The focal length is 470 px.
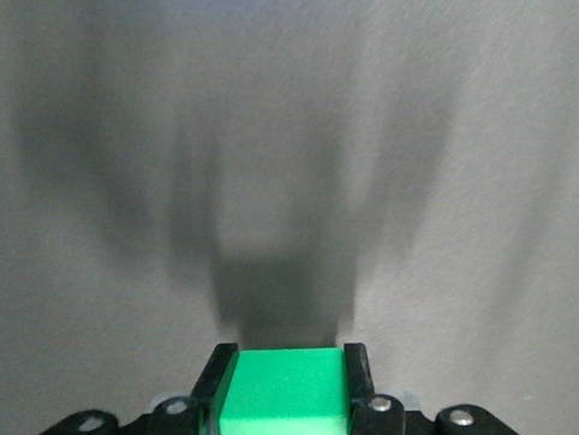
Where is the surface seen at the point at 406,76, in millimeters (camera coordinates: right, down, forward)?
(37, -45, 146)

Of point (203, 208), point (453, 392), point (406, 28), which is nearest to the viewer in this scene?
point (406, 28)

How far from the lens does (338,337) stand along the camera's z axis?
0.578 feet

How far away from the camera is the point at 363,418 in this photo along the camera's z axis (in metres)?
0.110

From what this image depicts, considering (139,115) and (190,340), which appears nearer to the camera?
(139,115)

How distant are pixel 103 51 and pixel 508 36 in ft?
0.416

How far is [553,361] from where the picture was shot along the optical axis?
17.7 centimetres

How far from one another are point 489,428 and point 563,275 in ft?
0.291

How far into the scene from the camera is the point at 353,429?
10.7 cm

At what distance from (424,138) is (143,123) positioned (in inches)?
3.63

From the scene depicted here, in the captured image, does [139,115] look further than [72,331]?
No

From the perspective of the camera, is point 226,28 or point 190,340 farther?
point 190,340

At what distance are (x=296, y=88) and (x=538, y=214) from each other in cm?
9.5

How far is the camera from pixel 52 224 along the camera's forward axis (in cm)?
16.6

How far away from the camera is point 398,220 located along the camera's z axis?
0.161 metres

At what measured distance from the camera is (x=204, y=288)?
0.172 m

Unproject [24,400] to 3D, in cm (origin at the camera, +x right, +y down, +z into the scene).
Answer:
(-10.4, 7.2, 18.9)

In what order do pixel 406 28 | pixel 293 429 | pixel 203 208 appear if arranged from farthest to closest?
pixel 203 208
pixel 406 28
pixel 293 429

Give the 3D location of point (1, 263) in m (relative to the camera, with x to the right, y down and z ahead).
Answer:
(-0.102, 0.016, 0.171)

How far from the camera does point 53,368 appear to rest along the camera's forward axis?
184mm

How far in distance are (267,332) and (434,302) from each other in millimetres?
64

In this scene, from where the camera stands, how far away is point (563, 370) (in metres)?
0.178

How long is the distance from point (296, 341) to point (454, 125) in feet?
0.319
